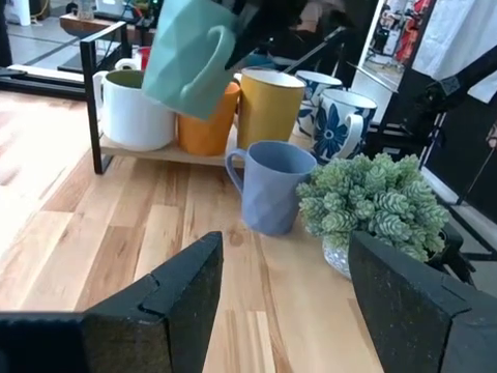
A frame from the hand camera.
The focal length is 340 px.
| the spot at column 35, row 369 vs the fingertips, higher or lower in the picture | Lower |
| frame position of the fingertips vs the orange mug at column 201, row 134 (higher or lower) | Lower |
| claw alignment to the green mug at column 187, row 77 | 7.6 cm left, 4.8 cm up |
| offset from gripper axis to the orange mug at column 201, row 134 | 9.4 cm left, 3.3 cm down |
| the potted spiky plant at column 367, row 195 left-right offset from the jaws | 9.7 cm right |
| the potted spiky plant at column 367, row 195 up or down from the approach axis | Down |
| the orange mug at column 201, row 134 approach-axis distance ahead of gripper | 37.6 cm |
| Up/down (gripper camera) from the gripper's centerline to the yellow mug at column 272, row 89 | Up |
